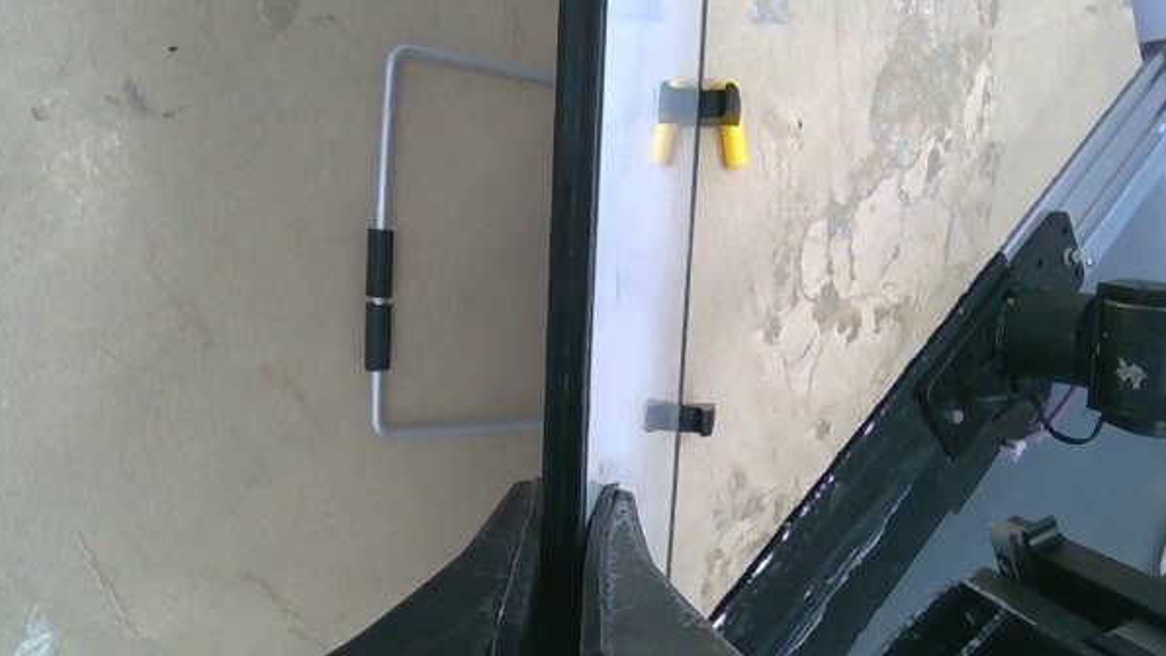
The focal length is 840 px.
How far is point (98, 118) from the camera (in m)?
0.268
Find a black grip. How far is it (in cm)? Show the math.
Position in the image: (378, 245)
Endpoints: (378, 296), (381, 230)
Apparent size = √((381 − 378)² + (296 − 230)²) = 66 px
Real size ≈ 2.6 cm
Depth = focal length × real size / apparent size = 840 × 2.6 / 66 = 33.1 cm
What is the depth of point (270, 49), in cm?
29.5
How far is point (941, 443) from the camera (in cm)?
57.2
